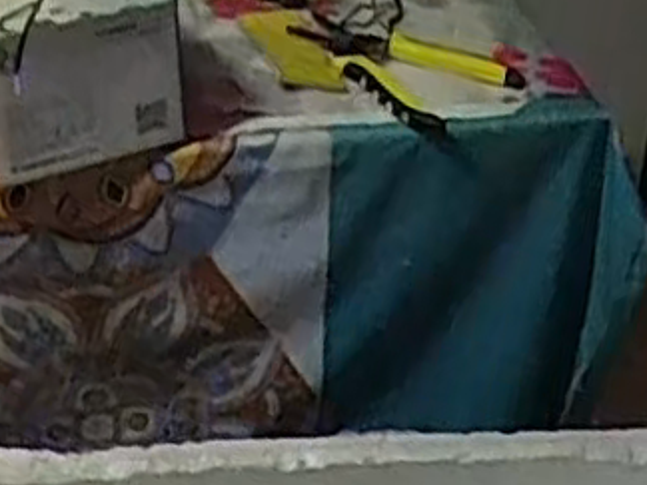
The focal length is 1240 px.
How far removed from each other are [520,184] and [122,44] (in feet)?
0.945

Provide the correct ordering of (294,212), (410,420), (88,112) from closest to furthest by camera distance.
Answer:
(88,112), (294,212), (410,420)

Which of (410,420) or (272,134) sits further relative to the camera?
(410,420)

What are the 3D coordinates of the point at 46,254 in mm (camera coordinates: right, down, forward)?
(-169, 7, 765)

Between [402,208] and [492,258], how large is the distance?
7.8 centimetres

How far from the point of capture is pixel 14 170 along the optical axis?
71.2cm

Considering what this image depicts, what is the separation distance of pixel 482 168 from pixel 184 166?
0.198 metres

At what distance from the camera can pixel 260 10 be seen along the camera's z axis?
892 millimetres

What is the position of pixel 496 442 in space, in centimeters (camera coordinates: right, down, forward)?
(11.1, 12.8, 79.1)

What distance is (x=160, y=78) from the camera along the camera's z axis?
0.723 metres

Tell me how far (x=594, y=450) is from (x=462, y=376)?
13.1cm

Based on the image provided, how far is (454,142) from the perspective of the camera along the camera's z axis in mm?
802

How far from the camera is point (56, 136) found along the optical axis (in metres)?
0.723

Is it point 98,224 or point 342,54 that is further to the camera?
point 342,54

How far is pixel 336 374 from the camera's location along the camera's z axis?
87.8 centimetres

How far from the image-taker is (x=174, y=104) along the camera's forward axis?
2.426 ft

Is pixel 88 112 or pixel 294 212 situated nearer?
pixel 88 112

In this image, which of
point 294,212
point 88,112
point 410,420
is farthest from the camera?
point 410,420

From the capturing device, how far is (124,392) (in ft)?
2.791

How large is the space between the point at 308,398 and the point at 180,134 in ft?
0.758

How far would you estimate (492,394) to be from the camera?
2.945ft

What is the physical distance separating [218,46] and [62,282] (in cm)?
19.3

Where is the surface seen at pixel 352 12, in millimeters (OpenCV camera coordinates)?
(21, -166, 893)
